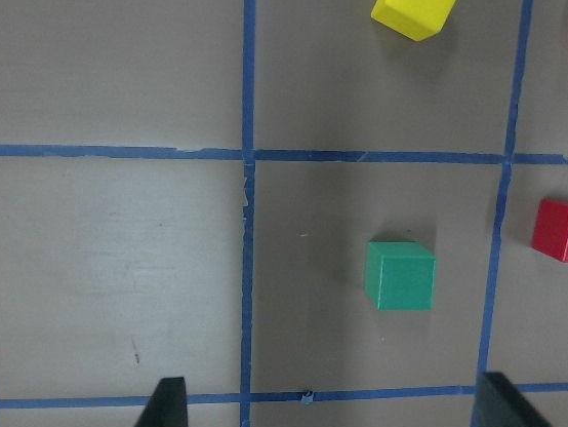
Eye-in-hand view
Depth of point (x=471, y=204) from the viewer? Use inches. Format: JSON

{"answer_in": 17.7}

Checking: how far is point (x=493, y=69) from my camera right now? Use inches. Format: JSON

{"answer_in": 16.7}

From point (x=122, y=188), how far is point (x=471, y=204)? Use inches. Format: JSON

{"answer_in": 12.6}

